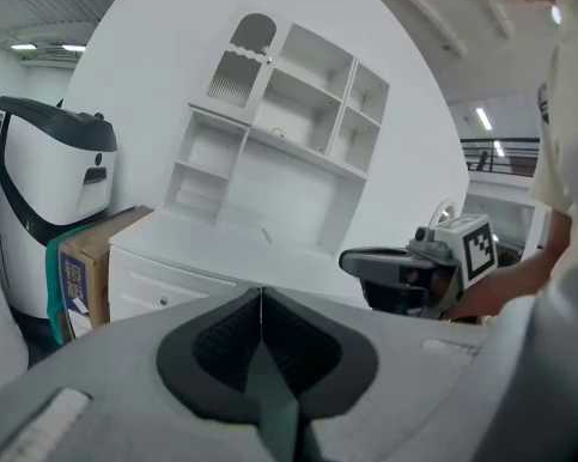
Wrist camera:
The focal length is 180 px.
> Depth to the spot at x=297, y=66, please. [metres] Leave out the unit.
0.83
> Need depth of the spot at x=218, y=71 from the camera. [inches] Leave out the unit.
22
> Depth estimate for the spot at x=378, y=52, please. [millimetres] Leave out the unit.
952
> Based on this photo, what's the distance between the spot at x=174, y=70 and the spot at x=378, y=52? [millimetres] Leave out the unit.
1534
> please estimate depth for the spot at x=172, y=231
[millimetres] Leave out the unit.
586
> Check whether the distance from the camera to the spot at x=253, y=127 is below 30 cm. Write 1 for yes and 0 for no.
0
